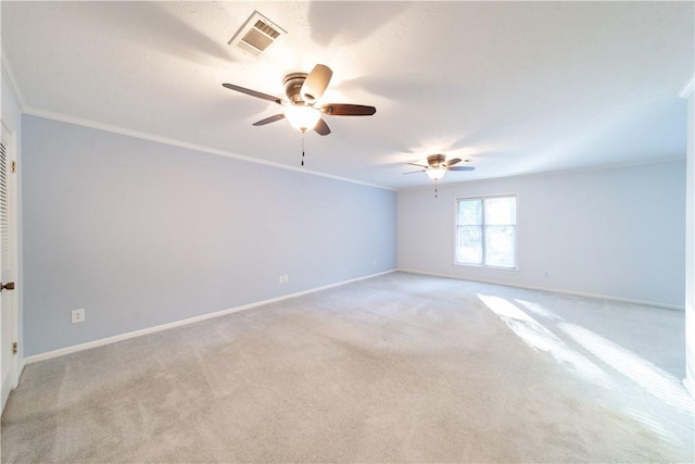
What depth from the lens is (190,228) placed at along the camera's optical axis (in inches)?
136

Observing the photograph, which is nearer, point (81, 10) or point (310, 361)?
point (81, 10)

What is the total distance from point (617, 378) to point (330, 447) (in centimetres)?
253

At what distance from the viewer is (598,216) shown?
4629mm

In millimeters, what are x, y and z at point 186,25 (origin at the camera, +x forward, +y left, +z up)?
(1395, 874, 1118)

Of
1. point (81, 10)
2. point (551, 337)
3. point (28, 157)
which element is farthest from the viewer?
point (551, 337)

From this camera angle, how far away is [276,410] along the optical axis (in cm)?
184

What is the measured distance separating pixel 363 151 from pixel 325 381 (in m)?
2.90

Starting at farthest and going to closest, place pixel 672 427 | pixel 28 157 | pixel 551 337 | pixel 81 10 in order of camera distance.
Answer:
pixel 551 337 → pixel 28 157 → pixel 672 427 → pixel 81 10

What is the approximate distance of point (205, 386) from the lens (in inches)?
83.1

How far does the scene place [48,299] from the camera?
2523mm

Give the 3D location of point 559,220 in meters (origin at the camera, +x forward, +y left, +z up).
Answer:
(5.02, -4.14, 0.23)

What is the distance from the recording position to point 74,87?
80.4 inches

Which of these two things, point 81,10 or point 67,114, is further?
point 67,114

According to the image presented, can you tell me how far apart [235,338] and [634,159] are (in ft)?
21.0

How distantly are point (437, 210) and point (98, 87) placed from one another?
20.7ft

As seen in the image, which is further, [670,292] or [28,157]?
[670,292]

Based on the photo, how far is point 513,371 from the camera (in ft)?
7.66

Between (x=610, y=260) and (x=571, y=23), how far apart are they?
4949 mm

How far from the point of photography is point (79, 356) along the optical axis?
2.55m

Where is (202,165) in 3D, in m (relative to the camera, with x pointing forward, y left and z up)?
(3.55, 2.00, 0.91)

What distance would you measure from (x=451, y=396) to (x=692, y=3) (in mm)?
2638

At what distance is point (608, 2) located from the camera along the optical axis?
1.24m
